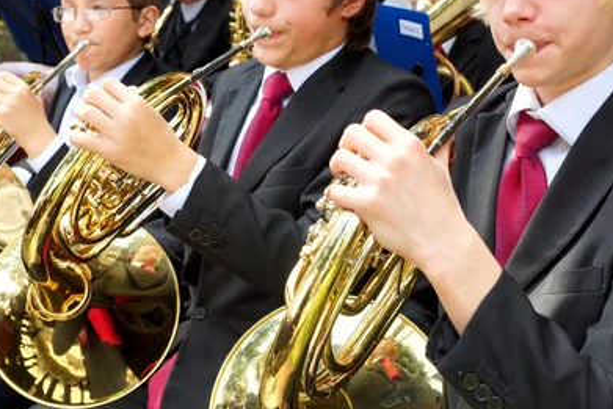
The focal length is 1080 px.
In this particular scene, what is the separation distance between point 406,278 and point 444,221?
0.76ft

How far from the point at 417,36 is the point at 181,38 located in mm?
2486

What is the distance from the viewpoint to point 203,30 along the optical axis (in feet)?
17.5

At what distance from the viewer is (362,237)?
4.61 ft

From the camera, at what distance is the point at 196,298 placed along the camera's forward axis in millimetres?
2319

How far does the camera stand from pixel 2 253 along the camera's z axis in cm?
252

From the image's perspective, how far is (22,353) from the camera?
2.31m

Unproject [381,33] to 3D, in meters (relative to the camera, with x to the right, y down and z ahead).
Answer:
(0.22, -0.51, 3.19)

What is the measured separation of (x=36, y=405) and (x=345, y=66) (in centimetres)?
104

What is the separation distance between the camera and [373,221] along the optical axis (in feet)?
4.24

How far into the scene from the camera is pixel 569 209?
60.1 inches

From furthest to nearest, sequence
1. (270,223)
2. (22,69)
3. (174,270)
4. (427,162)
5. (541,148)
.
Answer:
(22,69), (174,270), (270,223), (541,148), (427,162)

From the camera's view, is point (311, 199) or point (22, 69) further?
point (22, 69)

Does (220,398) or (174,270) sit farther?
(174,270)

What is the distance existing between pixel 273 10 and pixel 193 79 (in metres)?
0.28

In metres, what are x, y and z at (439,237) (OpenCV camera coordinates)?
(0.16, 0.04, 1.30)

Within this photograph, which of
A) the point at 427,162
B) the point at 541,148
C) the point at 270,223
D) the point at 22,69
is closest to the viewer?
the point at 427,162

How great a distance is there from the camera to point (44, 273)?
2.23 m

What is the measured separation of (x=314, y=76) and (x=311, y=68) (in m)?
0.03

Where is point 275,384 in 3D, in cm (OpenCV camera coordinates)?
(-5, 26, 157)

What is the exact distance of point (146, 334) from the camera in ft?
7.57

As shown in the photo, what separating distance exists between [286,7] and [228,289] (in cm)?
61
